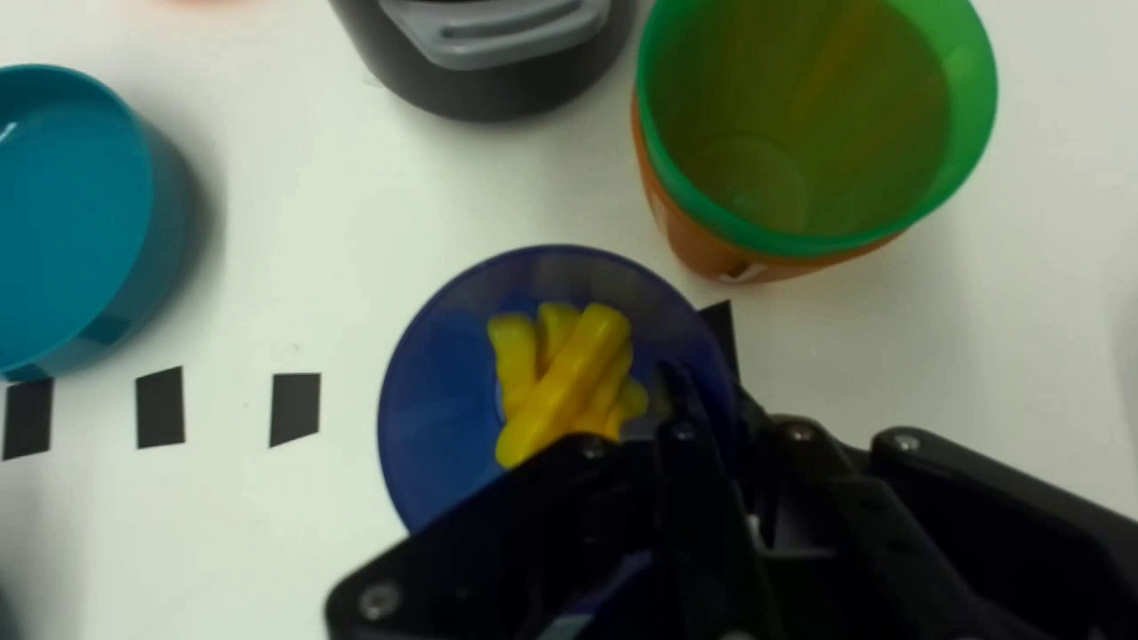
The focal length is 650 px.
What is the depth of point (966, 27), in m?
0.146
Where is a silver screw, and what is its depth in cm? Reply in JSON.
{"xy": [380, 598], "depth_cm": 8.5}
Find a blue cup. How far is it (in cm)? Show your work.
Location: (92, 172)
Opposite edges: (95, 80), (95, 356)
Apparent size = 356 - 80 = 276 px
Real size ~ 10.1 cm
Depth = focal length * real size / apparent size = 650 * 10.1 / 276 = 23.8 cm
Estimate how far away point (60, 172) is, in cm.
26.2
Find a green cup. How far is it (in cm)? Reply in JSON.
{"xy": [815, 99], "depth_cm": 19.1}
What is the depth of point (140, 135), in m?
0.231
